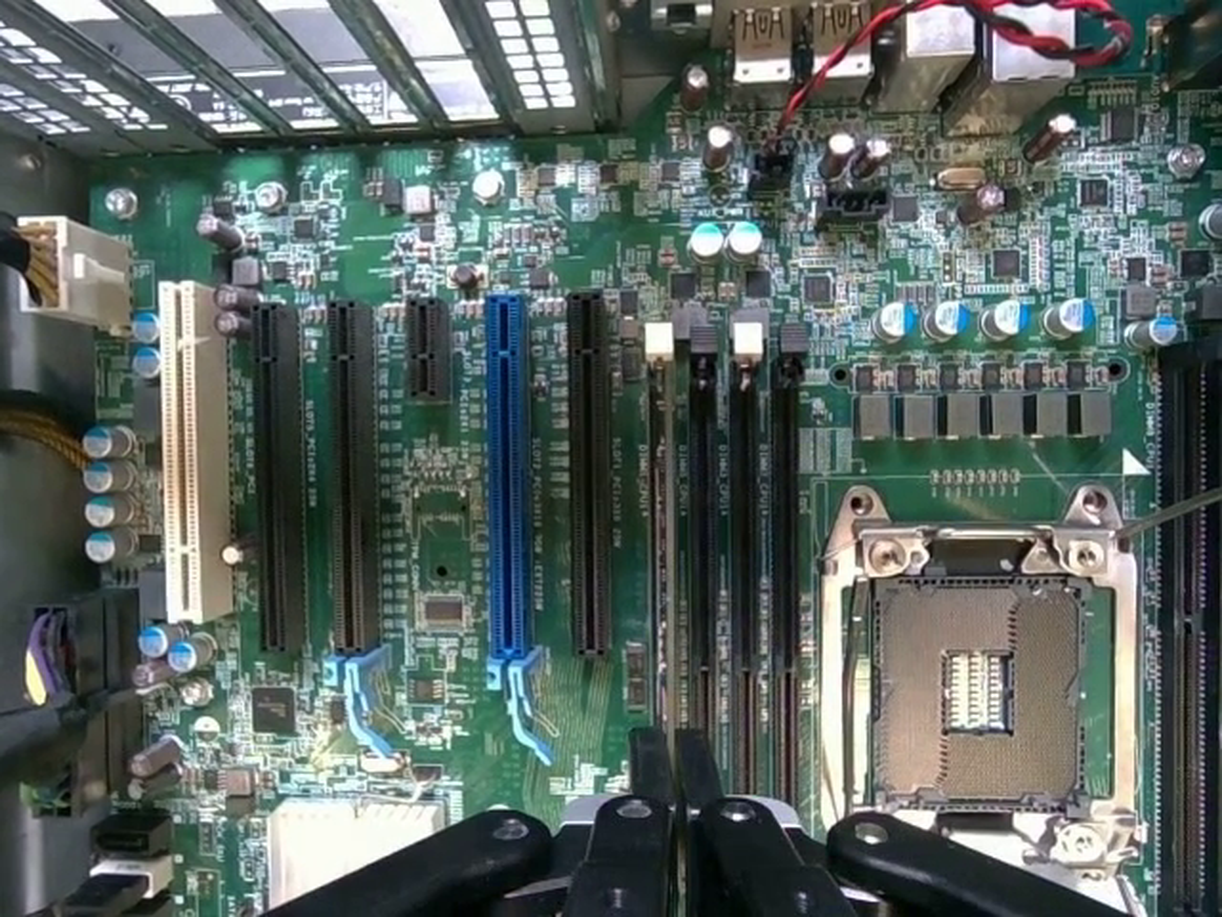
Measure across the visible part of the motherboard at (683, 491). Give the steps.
Physical size ≈ 27.6 cm
Edges: (100, 494), (1192, 489)
Size in pixels = √((1192 − 100)² + (494 − 489)²) = 1092 px
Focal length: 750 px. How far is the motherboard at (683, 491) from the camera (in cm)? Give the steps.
Distance = focal length × physical size ÷ size in pixels = 750 × 27.6 ÷ 1092 = 19.0 cm
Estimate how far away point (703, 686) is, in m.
0.191
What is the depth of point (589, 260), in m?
0.193
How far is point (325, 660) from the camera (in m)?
0.187
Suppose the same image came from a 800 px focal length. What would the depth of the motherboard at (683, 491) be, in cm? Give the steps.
Distance = focal length × physical size ÷ size in pixels = 800 × 27.6 ÷ 1092 = 20.2 cm
